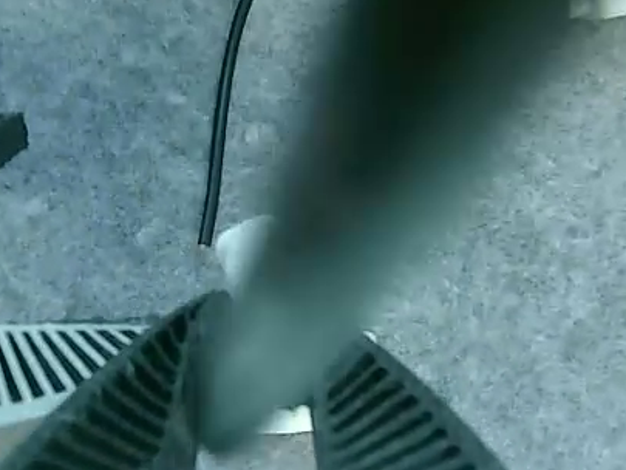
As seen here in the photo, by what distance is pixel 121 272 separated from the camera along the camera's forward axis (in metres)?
0.269

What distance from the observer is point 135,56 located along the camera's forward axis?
0.924 ft

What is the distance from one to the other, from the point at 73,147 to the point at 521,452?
20.2 centimetres

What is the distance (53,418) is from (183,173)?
7.37 inches

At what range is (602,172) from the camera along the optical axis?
0.265 metres

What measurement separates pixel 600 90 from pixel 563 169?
0.034 m

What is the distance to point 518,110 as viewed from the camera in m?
0.270

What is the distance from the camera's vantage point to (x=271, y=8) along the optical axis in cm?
28.1

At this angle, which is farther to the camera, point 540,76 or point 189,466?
point 540,76

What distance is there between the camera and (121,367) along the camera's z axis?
102 millimetres

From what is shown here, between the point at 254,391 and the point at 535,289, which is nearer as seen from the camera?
the point at 254,391

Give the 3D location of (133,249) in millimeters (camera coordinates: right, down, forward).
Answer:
(-69, 6, 270)

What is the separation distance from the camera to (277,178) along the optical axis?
272 millimetres

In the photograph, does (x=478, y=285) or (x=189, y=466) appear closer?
(x=189, y=466)

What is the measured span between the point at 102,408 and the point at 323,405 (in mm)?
31

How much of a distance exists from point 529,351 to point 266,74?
0.143 m

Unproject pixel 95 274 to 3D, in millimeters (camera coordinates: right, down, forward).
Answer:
(-84, 15, 270)

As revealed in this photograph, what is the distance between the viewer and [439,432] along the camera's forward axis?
3.79 inches

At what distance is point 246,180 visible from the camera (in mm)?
272

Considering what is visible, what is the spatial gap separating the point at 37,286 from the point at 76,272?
0.016 metres

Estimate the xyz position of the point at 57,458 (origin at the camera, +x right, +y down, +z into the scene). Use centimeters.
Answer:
(-3.1, 2.7, 8.7)
